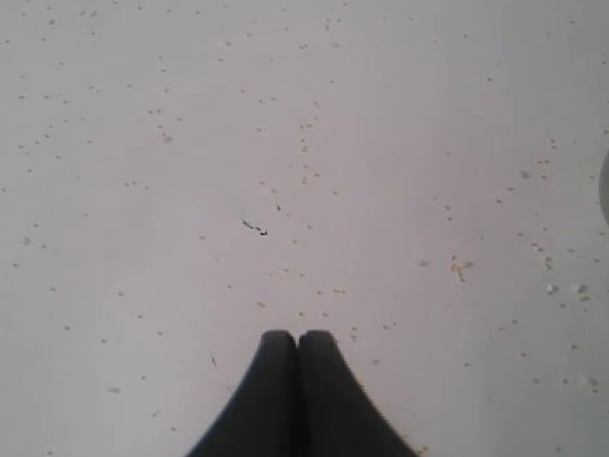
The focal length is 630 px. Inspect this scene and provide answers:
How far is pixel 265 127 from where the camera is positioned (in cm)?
35.9

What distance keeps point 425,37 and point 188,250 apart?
7.25 inches

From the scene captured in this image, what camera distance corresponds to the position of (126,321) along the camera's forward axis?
326 millimetres

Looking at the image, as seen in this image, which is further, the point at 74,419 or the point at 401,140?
the point at 401,140

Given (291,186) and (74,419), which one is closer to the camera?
(74,419)

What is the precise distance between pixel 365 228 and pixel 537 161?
0.10m

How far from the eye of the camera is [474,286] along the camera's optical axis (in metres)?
0.32

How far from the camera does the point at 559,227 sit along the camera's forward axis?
32.4 centimetres

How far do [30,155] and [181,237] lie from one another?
10.9cm

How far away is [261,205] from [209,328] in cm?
7.1

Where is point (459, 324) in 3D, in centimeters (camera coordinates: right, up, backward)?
(7.6, -4.7, -31.2)

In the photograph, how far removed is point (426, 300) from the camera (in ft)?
1.04

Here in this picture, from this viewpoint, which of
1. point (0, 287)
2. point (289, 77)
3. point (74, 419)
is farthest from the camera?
point (289, 77)

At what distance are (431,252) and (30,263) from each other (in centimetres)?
21.6

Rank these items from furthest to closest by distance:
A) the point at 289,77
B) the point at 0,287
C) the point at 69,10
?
the point at 69,10 → the point at 289,77 → the point at 0,287

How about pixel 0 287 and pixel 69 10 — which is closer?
pixel 0 287

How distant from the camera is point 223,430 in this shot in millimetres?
83

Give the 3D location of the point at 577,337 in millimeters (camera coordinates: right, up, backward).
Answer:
(129, -51, -305)

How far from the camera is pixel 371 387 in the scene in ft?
1.00

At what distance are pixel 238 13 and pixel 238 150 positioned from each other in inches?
3.73

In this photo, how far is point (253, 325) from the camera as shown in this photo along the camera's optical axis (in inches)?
12.60

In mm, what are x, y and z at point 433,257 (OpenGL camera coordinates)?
(65, -15, -324)

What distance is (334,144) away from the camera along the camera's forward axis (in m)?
0.35
